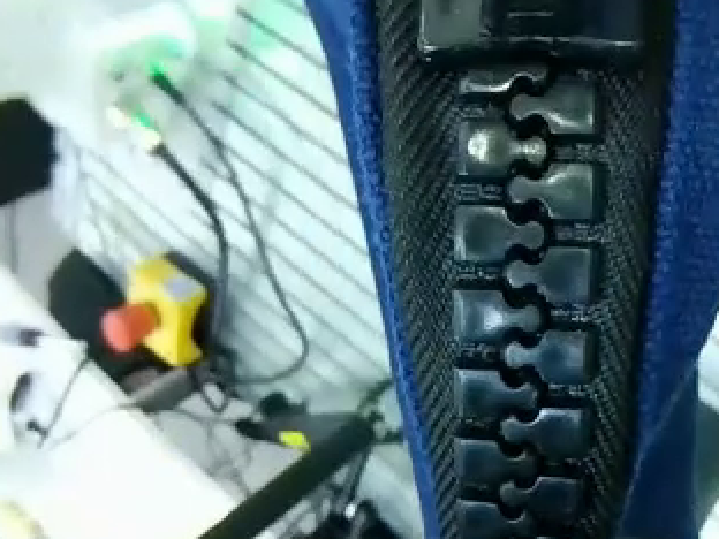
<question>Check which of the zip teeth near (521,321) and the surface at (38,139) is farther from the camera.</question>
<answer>the surface at (38,139)</answer>
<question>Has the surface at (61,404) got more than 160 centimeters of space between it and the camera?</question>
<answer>no</answer>
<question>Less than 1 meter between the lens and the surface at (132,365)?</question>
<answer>yes</answer>
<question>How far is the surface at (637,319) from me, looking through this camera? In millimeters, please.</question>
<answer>77 millimeters</answer>
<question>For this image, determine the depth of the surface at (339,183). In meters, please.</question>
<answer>0.636 meters</answer>
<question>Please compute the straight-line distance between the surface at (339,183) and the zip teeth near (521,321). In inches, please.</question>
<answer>22.3 inches</answer>
